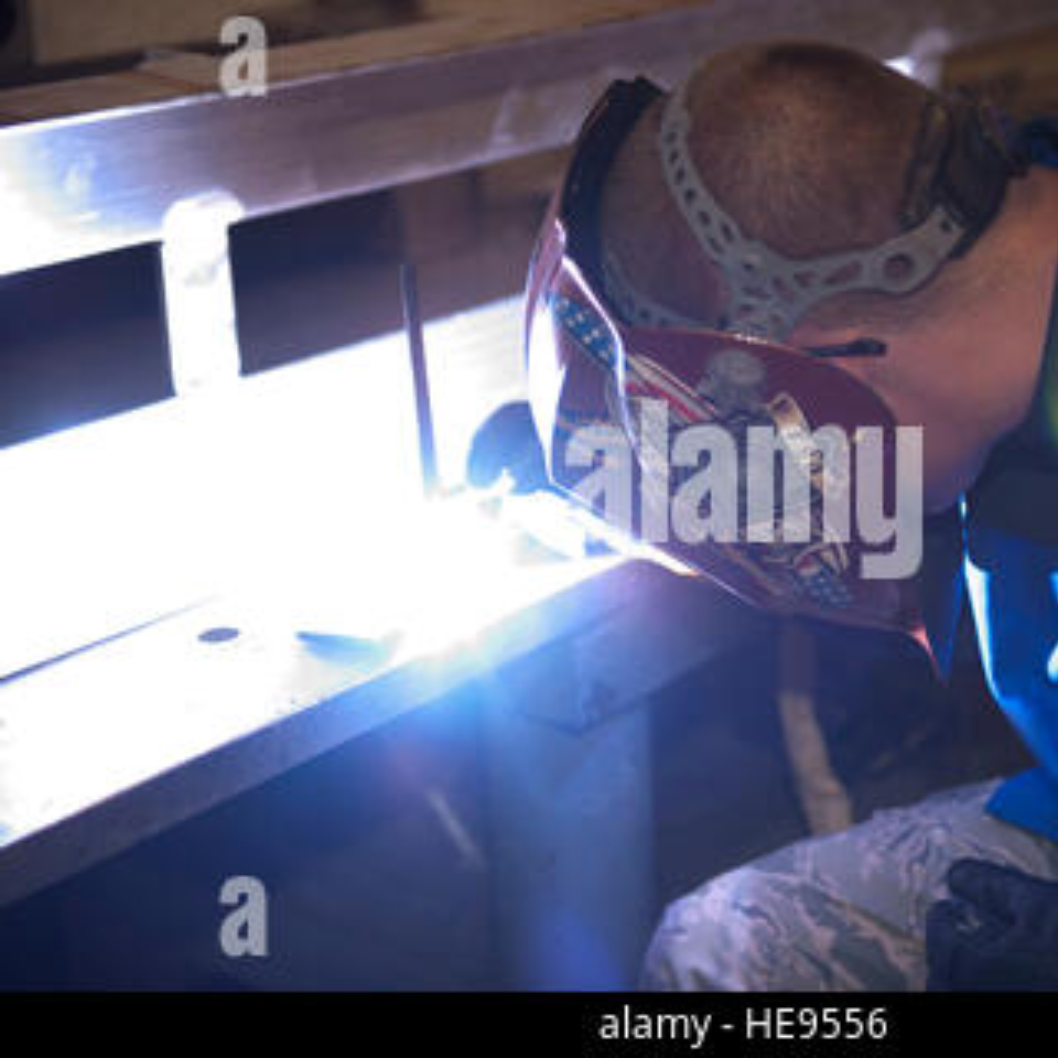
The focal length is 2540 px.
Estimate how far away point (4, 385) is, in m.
1.848
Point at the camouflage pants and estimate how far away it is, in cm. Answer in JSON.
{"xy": [844, 904], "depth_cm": 154.1}
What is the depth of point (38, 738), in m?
1.301
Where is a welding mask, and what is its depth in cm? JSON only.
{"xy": [745, 378], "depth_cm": 124.4}
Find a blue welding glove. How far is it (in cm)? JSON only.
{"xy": [1010, 930], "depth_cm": 144.3}
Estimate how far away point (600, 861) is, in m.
1.652
